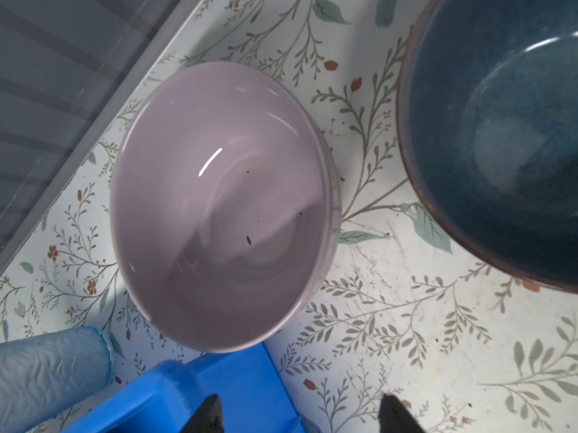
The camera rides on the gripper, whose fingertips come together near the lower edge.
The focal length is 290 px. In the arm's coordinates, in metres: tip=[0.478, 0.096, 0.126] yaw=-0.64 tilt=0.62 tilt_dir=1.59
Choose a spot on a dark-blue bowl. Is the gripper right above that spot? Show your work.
Dark-blue bowl: at (572, 133)
Where the gripper would land: (365, 327)
Error right in the picture ≈ 0.110 m
Error up in the picture ≈ 0.105 m
Picture right, in the arm's axes = (cos(yaw), sin(yaw)) = (cos(-0.64), sin(-0.64)) = (0.802, -0.597)
Picture up, in the arm's axes = (-sin(yaw), cos(yaw)) = (0.597, 0.802)
Move = error right · picture right + error up · picture up = 0.110 · (0.802, -0.597) + 0.105 · (0.597, 0.802) = (0.151, 0.019) m
Target = tip + move = (0.478, 0.096) + (0.151, 0.019) = (0.629, 0.115) m
Length of the move = √(0.151² + 0.019²) = 0.152 m
Lined up (within 0.02 m)? 0.152 ≥ 0.02, so no
